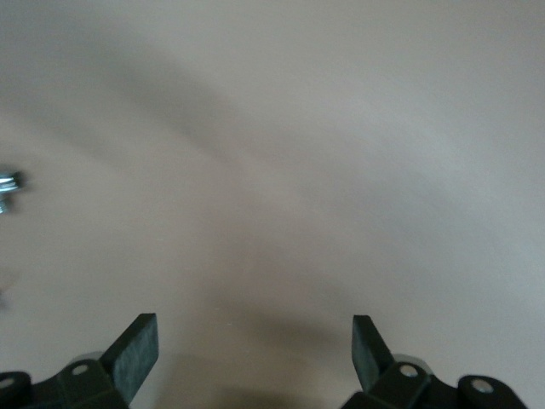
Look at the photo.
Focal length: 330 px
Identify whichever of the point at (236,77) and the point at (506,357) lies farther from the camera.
The point at (506,357)
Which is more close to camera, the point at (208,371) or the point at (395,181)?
The point at (395,181)
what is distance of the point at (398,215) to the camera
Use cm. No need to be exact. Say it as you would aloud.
Thirty-two centimetres
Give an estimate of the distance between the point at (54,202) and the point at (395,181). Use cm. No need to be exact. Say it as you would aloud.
Thirty-two centimetres
